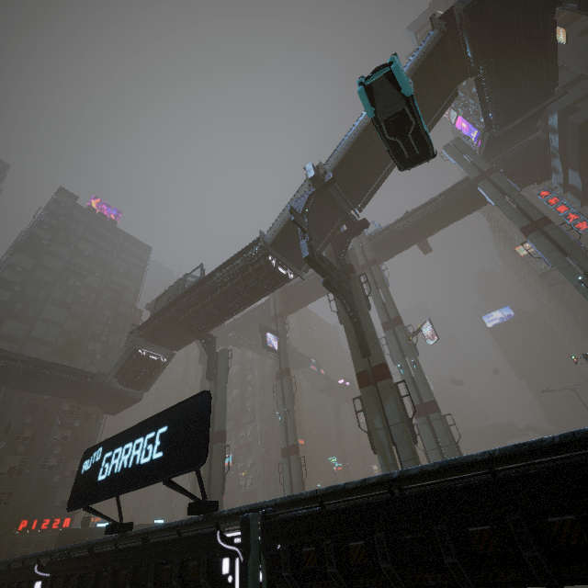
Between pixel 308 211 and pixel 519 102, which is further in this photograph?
pixel 519 102

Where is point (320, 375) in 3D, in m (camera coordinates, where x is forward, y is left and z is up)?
(69.31, -6.17, -19.17)

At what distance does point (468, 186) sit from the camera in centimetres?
3550

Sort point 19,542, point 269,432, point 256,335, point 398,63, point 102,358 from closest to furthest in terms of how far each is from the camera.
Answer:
point 398,63 < point 19,542 < point 102,358 < point 256,335 < point 269,432

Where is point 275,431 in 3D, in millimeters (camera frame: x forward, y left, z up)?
(55906, 3581, -26119)

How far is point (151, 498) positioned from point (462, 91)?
10391 cm

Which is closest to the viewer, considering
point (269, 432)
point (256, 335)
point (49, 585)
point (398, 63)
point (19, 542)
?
point (398, 63)

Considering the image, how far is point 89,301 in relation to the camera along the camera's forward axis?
1834 inches

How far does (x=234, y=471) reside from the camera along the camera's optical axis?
59.6 m

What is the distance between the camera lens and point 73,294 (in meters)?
43.8

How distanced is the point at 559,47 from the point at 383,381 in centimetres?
4368

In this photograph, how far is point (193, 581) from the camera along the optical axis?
9.09m

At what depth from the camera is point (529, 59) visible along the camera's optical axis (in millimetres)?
23266

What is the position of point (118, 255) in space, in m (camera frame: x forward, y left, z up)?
(54.97, 32.90, 7.13)

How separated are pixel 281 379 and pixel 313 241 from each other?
19.8m

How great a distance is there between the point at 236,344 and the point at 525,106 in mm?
50764

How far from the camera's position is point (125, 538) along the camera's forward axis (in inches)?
502

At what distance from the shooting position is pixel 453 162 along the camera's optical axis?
1438 inches

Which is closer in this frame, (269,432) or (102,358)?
(102,358)

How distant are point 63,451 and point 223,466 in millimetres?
24166

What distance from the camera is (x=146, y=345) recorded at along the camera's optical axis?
32.7 m

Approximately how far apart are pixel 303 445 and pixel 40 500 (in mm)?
49792

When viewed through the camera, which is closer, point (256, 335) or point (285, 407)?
point (285, 407)
